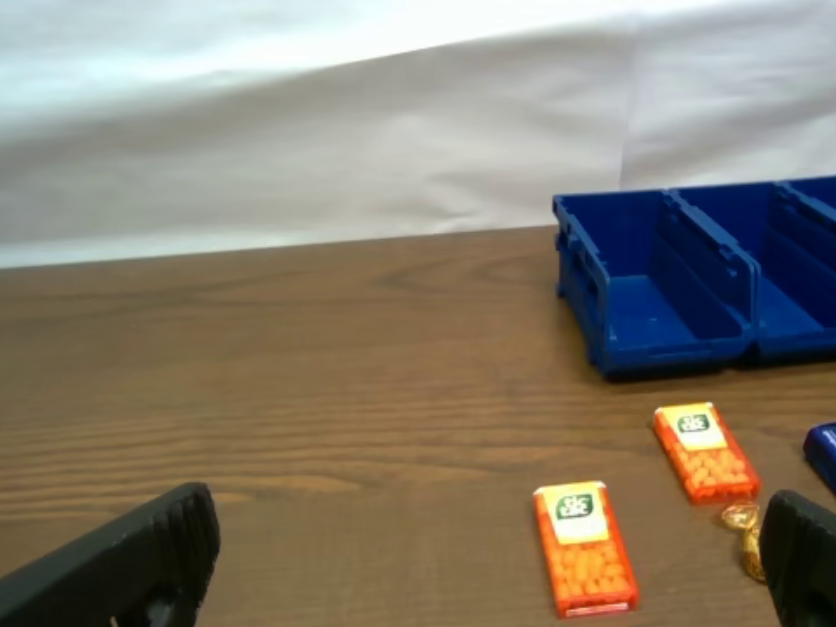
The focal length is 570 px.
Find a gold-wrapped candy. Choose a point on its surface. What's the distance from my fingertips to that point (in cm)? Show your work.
Where the fingertips would meet: pixel (478, 524), depth ≈ 9.6 cm
Gold-wrapped candy: pixel (742, 512), depth ≈ 29.0 cm
Ahead = object depth - fingertip depth = 29.0 - 9.6 = 19.4 cm
Right of the fingertips ≈ 13.7 cm
Down from the fingertips ≈ 6.6 cm
Straight-line distance = √(ahead² + right² + down²) = √(19.4² + 13.7² + 6.6²) = 24.6 cm
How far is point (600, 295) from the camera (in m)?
0.370
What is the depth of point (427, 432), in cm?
35.8
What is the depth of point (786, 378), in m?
0.385
